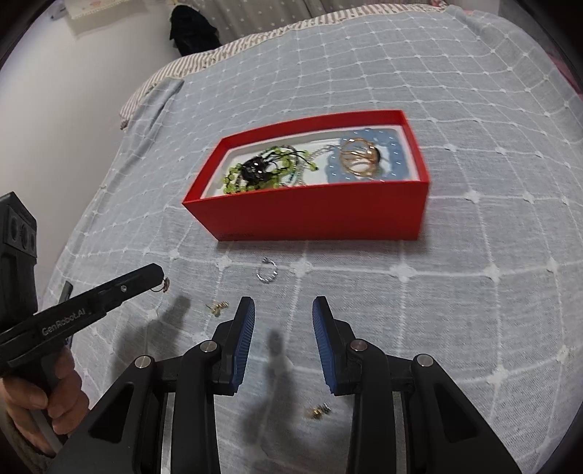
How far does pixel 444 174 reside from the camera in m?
0.16

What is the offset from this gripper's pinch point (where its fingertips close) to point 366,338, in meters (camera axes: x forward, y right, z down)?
(-0.010, 0.048, 0.019)

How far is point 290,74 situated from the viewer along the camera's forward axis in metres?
0.45

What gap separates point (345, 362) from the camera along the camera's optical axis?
7.1 cm

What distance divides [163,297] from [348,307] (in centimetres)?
17.7

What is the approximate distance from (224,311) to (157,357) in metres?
0.09

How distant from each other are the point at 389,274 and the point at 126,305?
28.0 centimetres

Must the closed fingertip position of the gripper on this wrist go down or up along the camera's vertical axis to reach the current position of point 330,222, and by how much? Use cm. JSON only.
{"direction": "up", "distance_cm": 5.2}

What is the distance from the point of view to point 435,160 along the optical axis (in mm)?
170

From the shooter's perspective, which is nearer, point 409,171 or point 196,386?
point 196,386

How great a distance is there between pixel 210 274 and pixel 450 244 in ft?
0.65

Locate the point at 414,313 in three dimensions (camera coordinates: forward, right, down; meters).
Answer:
(0.116, 0.079, 0.041)

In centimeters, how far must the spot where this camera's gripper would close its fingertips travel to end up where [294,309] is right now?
2.1

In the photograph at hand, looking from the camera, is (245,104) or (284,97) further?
(245,104)

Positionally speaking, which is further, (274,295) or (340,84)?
(340,84)

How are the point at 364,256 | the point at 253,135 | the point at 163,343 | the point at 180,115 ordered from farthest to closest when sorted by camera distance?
the point at 180,115 → the point at 253,135 → the point at 163,343 → the point at 364,256

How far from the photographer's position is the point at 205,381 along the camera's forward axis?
60mm

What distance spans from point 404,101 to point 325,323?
0.34 meters

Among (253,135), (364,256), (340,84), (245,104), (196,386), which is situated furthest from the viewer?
(245,104)

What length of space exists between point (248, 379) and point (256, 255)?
99 millimetres

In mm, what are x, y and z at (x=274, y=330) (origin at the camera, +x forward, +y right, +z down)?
(146, -7, 58)

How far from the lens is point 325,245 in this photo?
0.544ft

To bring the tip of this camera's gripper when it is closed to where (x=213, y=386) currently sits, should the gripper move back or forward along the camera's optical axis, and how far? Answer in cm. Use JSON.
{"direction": "back", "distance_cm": 6.6}

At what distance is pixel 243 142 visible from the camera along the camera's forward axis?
207mm

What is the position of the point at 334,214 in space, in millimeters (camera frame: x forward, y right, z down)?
(142, 32, -20)

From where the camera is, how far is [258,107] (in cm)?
40.3

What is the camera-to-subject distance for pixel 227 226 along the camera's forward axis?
184 mm
